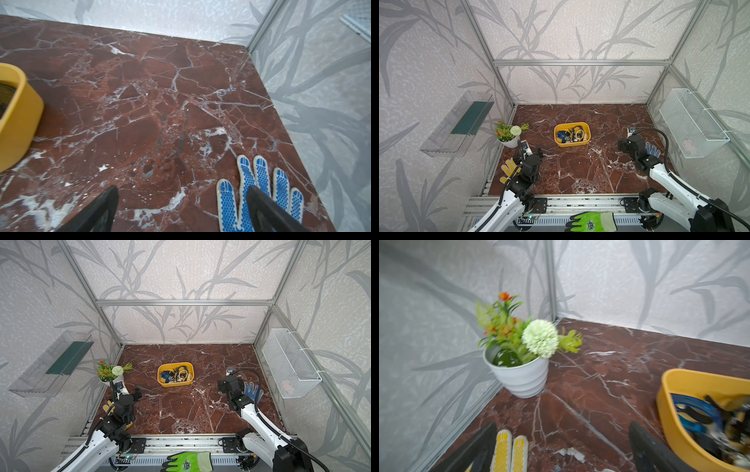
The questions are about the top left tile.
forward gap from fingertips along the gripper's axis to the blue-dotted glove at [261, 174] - 117 mm
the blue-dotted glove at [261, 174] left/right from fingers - 152 mm right
